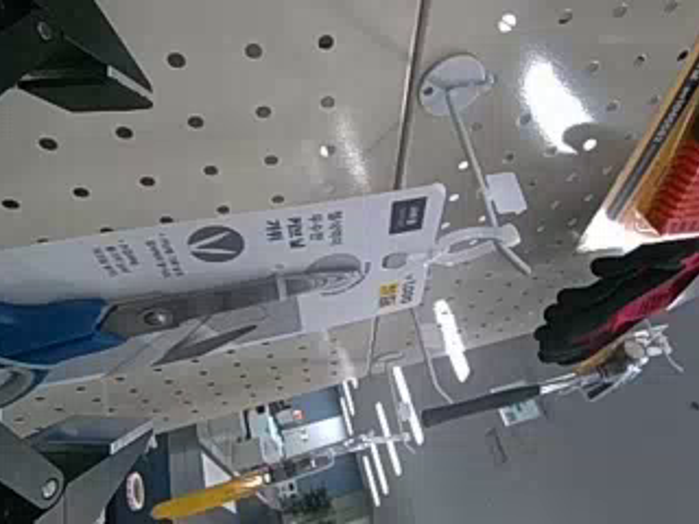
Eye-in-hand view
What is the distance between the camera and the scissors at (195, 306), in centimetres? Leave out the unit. 16.6
